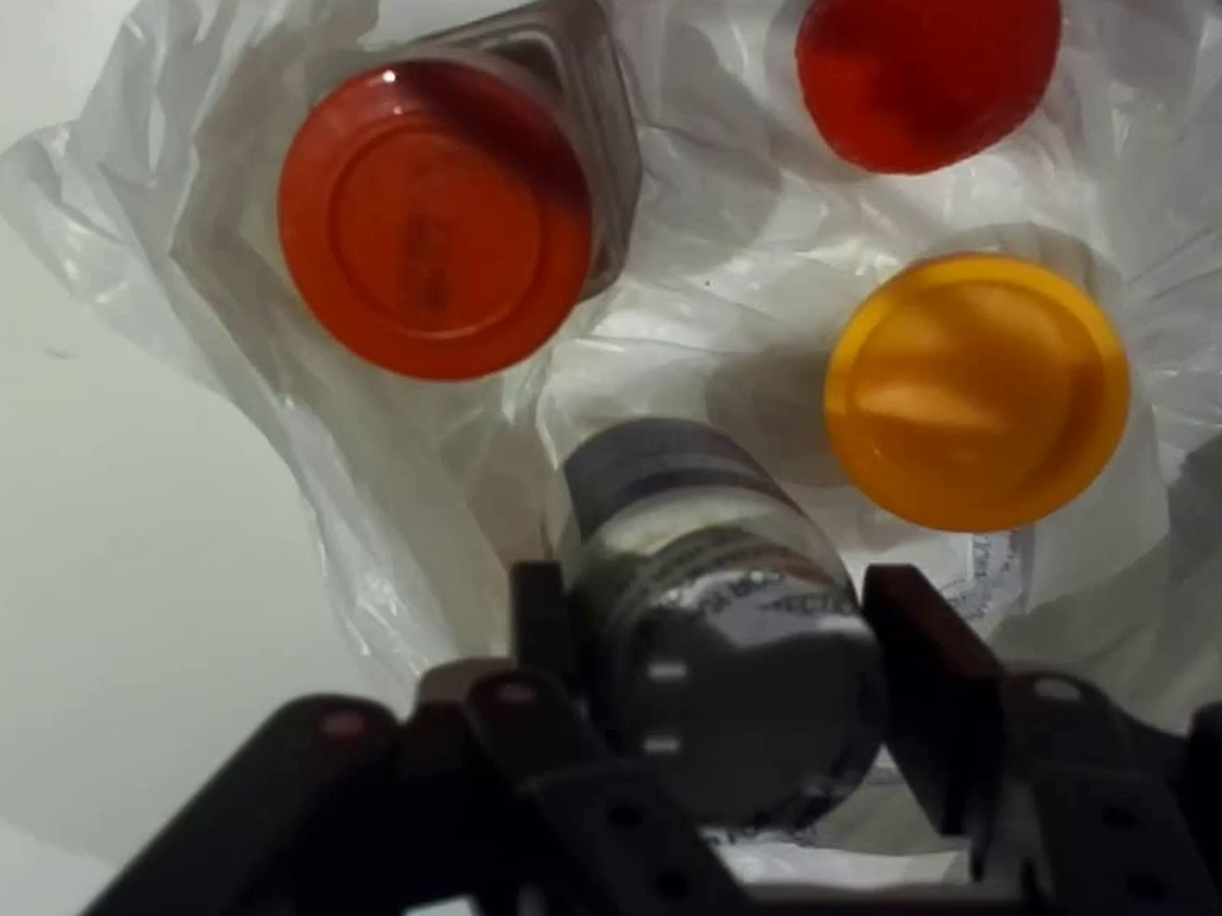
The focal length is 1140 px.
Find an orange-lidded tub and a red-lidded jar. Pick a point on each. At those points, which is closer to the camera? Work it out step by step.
Orange-lidded tub: at (978, 390), depth: about 20.3 cm
Red-lidded jar: at (438, 221), depth: about 15.1 cm
Comparison: 15.1 < 20.3
Closer to the camera: red-lidded jar
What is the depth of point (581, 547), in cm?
16.8
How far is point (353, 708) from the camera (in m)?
0.119
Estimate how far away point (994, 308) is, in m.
0.197
